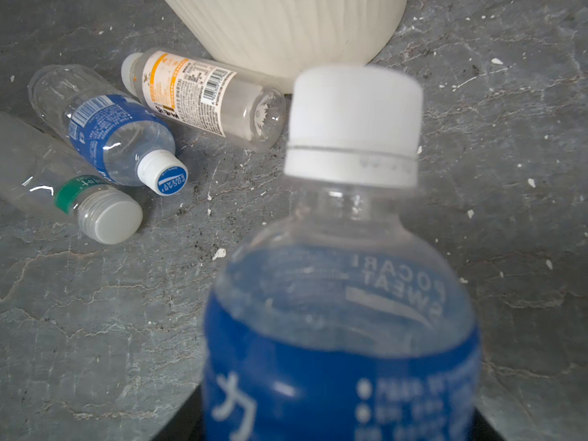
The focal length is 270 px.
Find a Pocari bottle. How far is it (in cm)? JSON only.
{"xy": [123, 140], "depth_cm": 21.1}
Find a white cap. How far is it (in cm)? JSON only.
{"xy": [160, 168], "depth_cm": 21.0}
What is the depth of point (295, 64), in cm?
22.1
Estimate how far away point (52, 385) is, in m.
0.23
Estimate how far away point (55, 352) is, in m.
0.24
